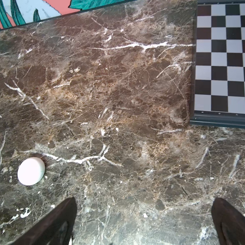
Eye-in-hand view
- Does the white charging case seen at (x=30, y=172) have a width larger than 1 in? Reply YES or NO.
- YES
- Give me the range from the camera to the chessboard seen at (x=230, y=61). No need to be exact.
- 25 cm
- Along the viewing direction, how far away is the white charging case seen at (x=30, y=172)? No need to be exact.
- 26 cm
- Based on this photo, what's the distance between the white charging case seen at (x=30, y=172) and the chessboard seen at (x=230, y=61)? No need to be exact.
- 42 cm
